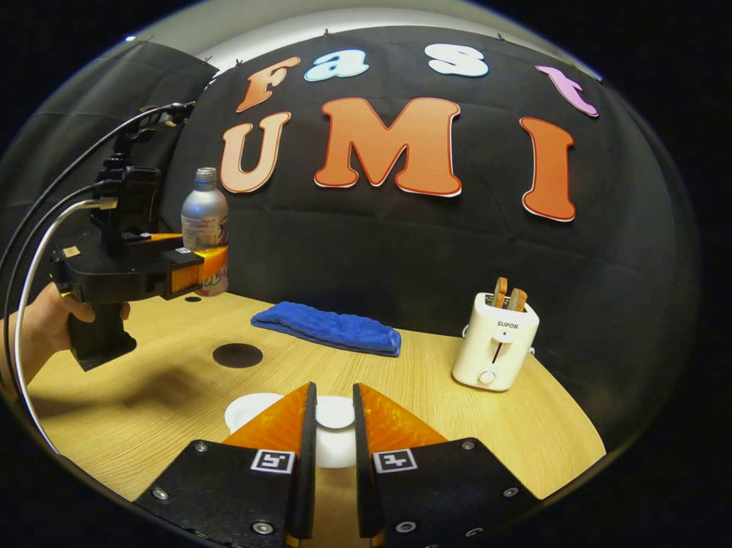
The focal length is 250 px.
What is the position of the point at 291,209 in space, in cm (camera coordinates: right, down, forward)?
(-20.8, -21.1, 65.4)

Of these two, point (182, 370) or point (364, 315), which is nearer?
point (182, 370)

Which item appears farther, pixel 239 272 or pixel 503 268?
pixel 239 272

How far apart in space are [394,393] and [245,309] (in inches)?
19.82

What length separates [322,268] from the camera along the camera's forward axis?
2.160 feet

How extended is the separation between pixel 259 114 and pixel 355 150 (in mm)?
442

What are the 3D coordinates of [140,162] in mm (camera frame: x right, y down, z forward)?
(-880, -535, 566)

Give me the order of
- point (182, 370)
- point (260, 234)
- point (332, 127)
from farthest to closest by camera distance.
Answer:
point (260, 234) > point (332, 127) > point (182, 370)

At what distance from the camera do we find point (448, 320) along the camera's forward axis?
0.589 meters

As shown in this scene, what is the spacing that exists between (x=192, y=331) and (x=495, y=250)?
2.339 ft

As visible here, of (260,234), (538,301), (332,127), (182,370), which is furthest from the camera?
(260,234)

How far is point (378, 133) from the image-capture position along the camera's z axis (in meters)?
0.524

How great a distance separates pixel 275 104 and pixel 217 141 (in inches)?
11.46

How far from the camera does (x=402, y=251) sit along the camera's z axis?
1.909ft

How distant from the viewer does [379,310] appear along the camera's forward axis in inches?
25.02

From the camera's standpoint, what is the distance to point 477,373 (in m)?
0.350

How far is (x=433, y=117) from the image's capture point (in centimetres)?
46.6

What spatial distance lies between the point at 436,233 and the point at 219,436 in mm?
578

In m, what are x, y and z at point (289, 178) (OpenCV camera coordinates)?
(-0.214, -0.316, 0.637)

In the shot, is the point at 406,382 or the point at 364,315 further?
the point at 364,315

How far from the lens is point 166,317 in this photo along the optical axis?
466mm

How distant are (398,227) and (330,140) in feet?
1.086

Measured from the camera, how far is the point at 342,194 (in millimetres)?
597
